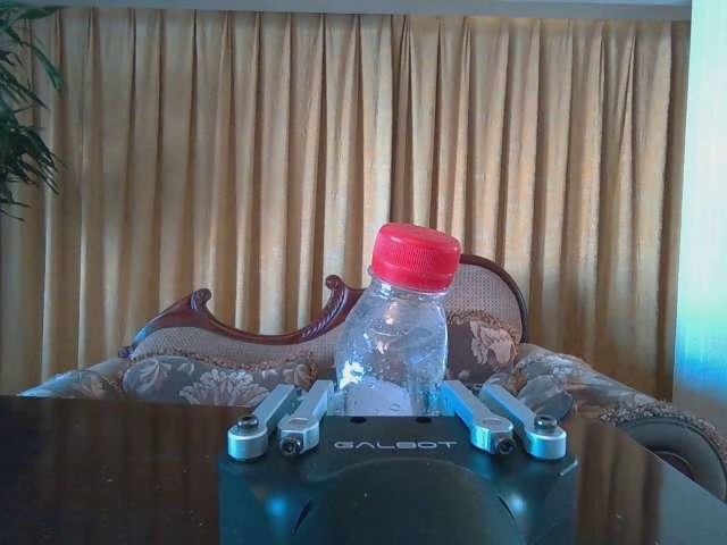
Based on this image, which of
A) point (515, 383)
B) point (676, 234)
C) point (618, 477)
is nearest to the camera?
point (618, 477)

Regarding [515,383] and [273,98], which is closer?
[515,383]

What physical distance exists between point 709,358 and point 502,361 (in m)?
0.94

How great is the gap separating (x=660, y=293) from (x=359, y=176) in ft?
5.63

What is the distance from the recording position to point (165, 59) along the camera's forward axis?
237.9 cm

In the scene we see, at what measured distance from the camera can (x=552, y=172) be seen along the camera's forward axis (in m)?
2.38

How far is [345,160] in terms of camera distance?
2366 mm

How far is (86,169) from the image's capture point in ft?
7.89

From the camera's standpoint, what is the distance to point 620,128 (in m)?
2.38

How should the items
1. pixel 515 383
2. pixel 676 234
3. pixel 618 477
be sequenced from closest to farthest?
pixel 618 477 < pixel 515 383 < pixel 676 234

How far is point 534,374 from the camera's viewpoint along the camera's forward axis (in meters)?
1.44

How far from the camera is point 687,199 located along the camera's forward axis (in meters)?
1.94

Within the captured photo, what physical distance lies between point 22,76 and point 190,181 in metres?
1.05

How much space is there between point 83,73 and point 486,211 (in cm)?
231.0

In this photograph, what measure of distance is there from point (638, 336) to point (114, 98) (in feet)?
10.22

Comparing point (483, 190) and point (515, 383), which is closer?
point (515, 383)

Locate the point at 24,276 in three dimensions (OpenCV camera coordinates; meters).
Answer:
(-1.838, 0.005, 2.415)

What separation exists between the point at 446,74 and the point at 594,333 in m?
1.60

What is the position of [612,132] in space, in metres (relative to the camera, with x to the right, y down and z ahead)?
(1.367, -0.773, 2.377)

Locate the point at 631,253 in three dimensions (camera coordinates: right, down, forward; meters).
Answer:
(1.468, -0.117, 2.384)

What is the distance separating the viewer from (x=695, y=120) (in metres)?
1.90

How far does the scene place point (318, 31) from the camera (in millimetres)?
2360

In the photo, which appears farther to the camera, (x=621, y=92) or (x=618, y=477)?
(x=621, y=92)
